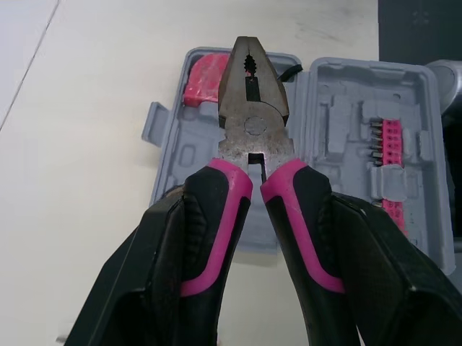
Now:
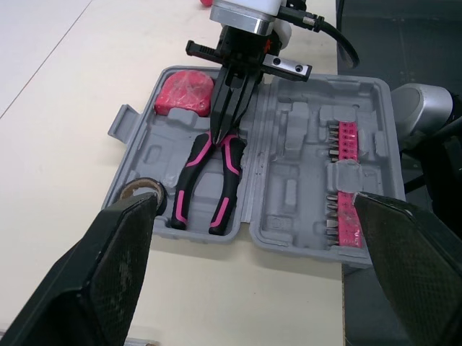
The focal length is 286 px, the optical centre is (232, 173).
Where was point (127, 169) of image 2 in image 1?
[165, 176]
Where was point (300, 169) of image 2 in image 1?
[341, 171]
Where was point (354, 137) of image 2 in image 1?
[399, 138]
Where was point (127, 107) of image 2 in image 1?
[157, 104]
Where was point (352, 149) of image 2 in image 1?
[397, 152]
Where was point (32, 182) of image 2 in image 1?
[62, 186]
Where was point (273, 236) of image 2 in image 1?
hidden
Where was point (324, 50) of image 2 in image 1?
[365, 24]
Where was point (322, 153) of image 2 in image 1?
[362, 152]
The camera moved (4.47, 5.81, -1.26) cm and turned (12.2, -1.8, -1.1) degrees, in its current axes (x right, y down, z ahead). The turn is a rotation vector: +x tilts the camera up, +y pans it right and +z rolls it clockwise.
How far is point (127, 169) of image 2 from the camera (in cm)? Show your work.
Match in image 1: (165, 176)
Lens distortion: small
With the camera's turn undone = (165, 176) rotated by (-12.2, 1.8, 1.1) degrees = (172, 237)
Shift in y = 237 - 169 = 68 px
Pixels from centre = 237 - 173 = 64 px
Depth = (focal length * move down - pixels from centre * move ahead) / shift = (286 * 5.81 - 64 * (-1.26)) / 68 = (1661.66 - (-80.64)) / 68 = 1742.3 / 68 = 25.6 cm
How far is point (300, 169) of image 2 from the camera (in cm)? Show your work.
Match in image 1: (341, 171)
Lens distortion: small
With the camera's turn undone = (341, 171) rotated by (-12.2, 1.8, 1.1) degrees = (353, 235)
Shift in y = 235 - 169 = 66 px
Pixels from centre = 235 - 173 = 62 px
Depth = (focal length * move down - pixels from centre * move ahead) / shift = (286 * 5.81 - 62 * (-1.26)) / 66 = (1661.66 - (-78.12)) / 66 = 1739.78 / 66 = 26.4 cm
